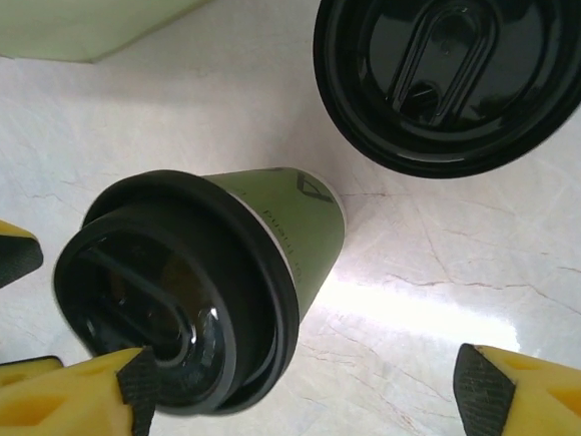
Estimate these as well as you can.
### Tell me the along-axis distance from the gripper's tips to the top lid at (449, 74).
8.0 cm

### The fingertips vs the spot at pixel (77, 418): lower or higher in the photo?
higher

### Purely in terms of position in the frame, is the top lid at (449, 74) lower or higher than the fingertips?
higher

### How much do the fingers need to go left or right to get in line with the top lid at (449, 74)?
right: 5.2 cm

